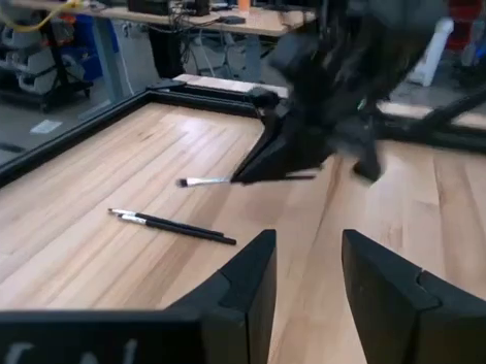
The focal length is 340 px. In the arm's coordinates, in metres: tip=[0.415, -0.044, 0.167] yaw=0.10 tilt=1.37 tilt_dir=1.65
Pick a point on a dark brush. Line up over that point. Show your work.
Dark brush: at (170, 223)
Going straight down, the gripper lands: below the picture
Offset right in the picture ≈ -0.115 m
Offset up in the picture ≈ 0.204 m
Picture right, in the arm's axes = (cos(yaw), sin(yaw)) = (cos(0.10), sin(0.10)) = (0.995, 0.100)
Picture up, in the arm's axes = (-sin(yaw), cos(yaw)) = (-0.100, 0.995)
Move = offset right × picture right + offset up × picture up = -0.115 × (0.995, 0.100) + 0.204 × (-0.100, 0.995) = (-0.135, 0.191) m
New position = tip + move = (0.415, -0.044) + (-0.135, 0.191) = (0.280, 0.147) m
Length of the move = √((-0.135)² + 0.191²) = 0.234 m
Lined up before the move (within 0.02 m)? 0.234 ≥ 0.02, so no
